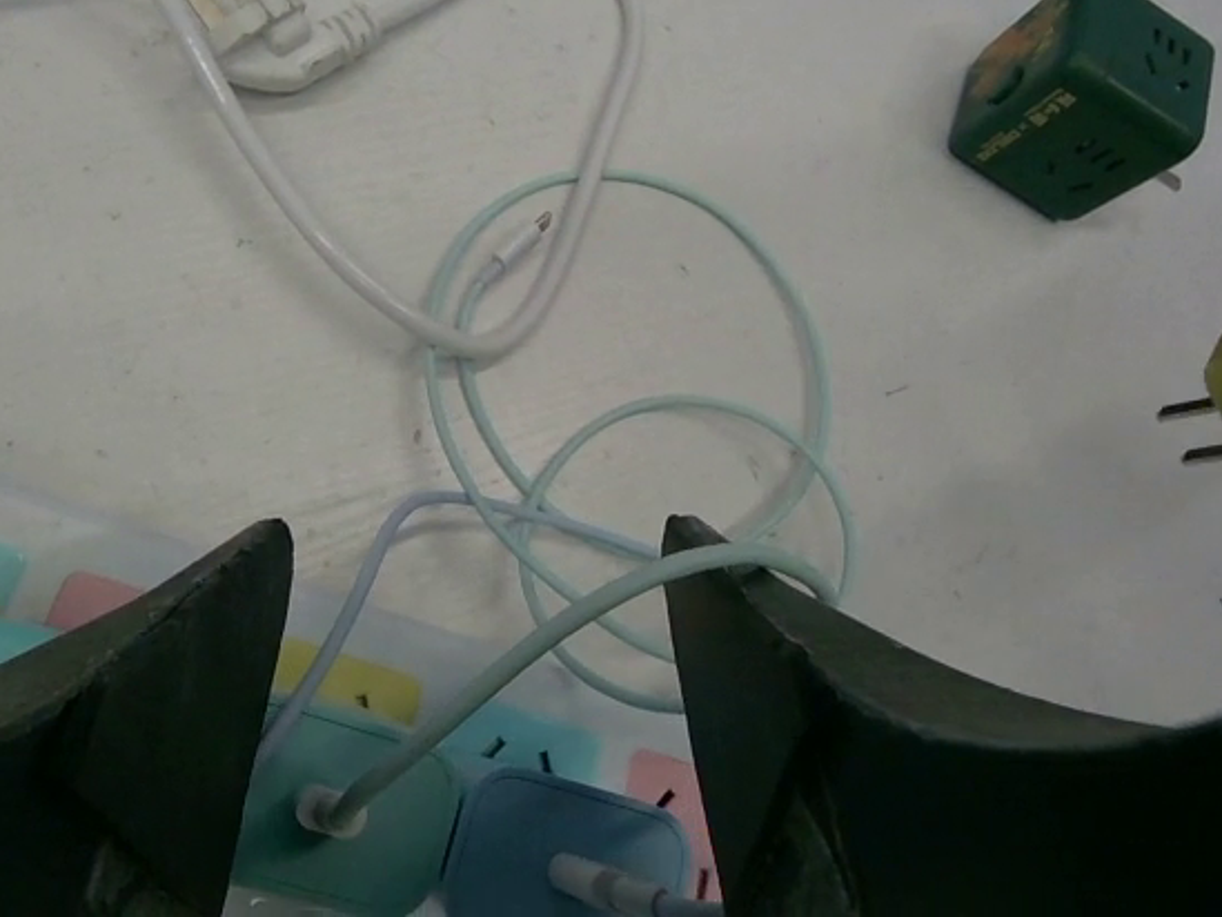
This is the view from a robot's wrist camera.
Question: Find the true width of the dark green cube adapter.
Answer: 7.7 centimetres

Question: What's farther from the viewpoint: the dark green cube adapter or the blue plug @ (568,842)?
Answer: the dark green cube adapter

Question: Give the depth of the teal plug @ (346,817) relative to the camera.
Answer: 13.0 centimetres

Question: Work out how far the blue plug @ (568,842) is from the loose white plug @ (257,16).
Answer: 20.6 centimetres

